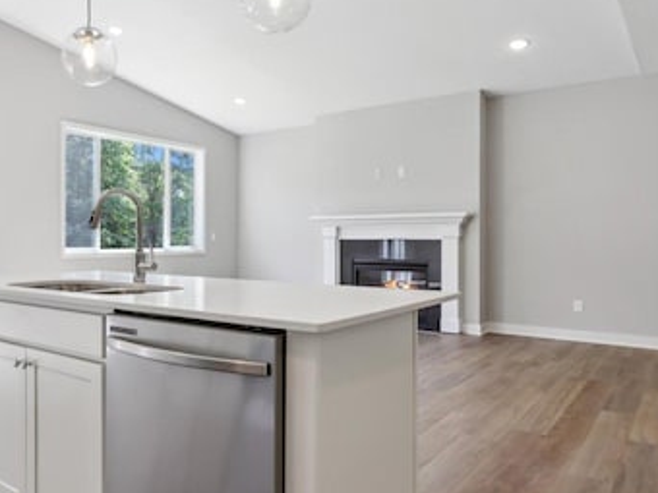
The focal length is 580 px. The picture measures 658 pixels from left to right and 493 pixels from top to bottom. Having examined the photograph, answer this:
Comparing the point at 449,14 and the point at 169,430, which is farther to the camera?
the point at 449,14

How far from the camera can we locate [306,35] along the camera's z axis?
18.1 ft

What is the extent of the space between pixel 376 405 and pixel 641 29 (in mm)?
4537

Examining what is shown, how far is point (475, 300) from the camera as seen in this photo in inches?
257

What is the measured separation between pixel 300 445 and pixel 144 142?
252 inches

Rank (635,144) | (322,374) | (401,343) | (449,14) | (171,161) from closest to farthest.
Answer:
(322,374) → (401,343) → (449,14) → (635,144) → (171,161)

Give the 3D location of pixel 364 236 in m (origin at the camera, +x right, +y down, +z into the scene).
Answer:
(0.37, -0.11, 7.07)

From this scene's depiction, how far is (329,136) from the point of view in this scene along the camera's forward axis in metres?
7.47

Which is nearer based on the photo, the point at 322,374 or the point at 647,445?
the point at 322,374

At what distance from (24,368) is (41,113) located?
4645mm

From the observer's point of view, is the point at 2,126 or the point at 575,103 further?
the point at 575,103

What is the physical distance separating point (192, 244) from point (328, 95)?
2.79 meters

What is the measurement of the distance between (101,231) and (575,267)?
5.08m

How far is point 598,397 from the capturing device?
422cm

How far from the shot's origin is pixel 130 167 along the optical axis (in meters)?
6.99

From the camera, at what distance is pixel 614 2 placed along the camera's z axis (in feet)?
15.8

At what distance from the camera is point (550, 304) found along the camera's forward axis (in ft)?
21.3

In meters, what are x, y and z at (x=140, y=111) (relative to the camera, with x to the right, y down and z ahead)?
(-2.36, -1.69, 6.97)

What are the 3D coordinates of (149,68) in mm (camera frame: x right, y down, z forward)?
(-2053, -2041, 6407)

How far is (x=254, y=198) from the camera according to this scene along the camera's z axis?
27.9 ft

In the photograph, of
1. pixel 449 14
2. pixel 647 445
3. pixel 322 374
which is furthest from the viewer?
pixel 449 14

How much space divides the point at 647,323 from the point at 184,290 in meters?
5.34

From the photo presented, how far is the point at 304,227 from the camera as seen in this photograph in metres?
8.03
